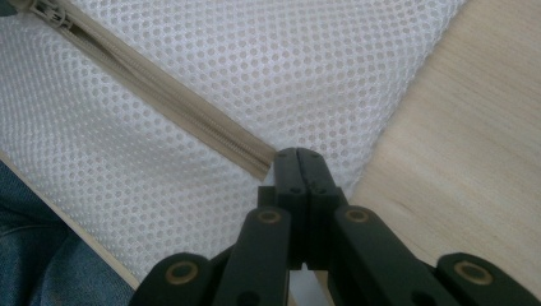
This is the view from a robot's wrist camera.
Operator: How far into the scene is the zipper near [172, 96], counting from the camera?
Robot: About 99 mm from the camera.
Operator: How far into the scene is the surface at [140, 43], counting from the camera?
Robot: About 104 mm from the camera.
Operator: How far into the scene is the surface at [397, 156], counting from the camera?
Robot: About 104 mm from the camera.
Operator: How far into the scene is the surface at [151, 129], counting from the camera?
Robot: About 96 mm from the camera.
Operator: How far into the scene is the surface at [202, 114], counting from the camera?
Robot: About 97 mm from the camera.
Operator: How far into the scene is the surface at [527, 65], counting from the camera?
Robot: About 102 mm from the camera.
Operator: What's the range from the camera to the surface at [504, 55]?
Robot: Roughly 103 mm from the viewpoint.
Operator: Guess how far the surface at [451, 144] is from the lens.
Robot: That's 104 mm.
